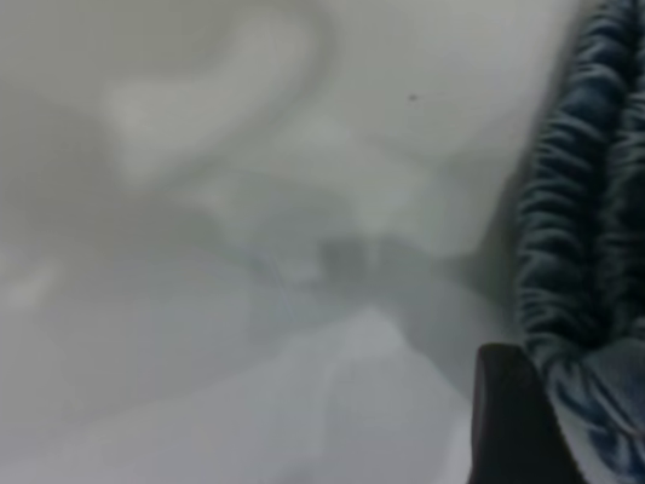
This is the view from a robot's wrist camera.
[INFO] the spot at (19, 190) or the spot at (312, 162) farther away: the spot at (312, 162)
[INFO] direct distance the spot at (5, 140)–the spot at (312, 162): 0.05 metres
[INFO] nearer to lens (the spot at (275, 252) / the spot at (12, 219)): the spot at (12, 219)
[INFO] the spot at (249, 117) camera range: 0.14 metres
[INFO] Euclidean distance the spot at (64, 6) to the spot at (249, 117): 0.03 metres
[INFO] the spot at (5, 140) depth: 0.12 metres
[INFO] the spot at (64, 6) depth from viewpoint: 0.12 metres
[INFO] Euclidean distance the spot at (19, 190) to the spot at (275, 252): 0.05 metres
